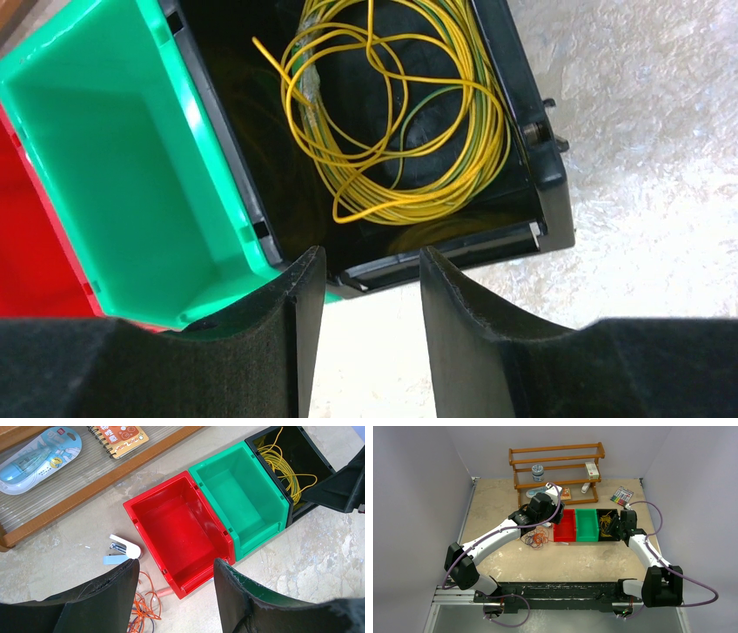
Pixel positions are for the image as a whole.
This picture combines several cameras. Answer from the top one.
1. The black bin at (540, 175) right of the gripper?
Yep.
